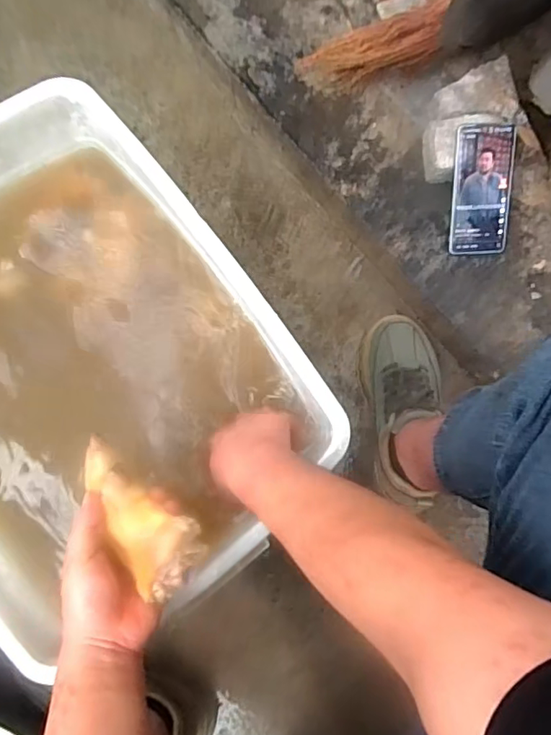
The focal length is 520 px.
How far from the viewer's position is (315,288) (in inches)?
32.82

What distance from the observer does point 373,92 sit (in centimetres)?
77.1

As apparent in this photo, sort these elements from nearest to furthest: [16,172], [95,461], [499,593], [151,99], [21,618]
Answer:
[499,593] < [95,461] < [21,618] < [16,172] < [151,99]

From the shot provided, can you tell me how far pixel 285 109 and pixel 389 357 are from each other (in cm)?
39.2

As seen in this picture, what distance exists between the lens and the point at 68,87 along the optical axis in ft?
1.771

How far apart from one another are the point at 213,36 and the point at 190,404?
56.8 centimetres

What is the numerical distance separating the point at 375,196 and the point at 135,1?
55.6 centimetres

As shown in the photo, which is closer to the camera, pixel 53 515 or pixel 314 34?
pixel 53 515

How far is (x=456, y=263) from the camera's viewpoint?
0.734 metres

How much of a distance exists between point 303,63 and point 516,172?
349mm

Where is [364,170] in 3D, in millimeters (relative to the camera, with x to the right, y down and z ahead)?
(129, -285, 755)

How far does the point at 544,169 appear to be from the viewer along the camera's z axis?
2.457ft

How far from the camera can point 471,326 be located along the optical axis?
0.722 metres

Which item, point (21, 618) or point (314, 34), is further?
point (314, 34)

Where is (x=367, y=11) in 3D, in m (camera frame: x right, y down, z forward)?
(0.133, -0.516, 0.754)

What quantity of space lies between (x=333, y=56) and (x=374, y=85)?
106 millimetres

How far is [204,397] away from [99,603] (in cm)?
23.9

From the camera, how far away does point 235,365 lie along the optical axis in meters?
0.587

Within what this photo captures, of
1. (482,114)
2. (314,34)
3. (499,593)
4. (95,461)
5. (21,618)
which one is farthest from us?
(314,34)

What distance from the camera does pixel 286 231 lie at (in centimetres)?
82.8

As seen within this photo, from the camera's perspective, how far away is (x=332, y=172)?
2.462 ft

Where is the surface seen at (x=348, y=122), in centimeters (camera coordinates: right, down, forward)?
(10.7, -35.7, 75.9)

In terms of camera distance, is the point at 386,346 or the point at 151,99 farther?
the point at 151,99
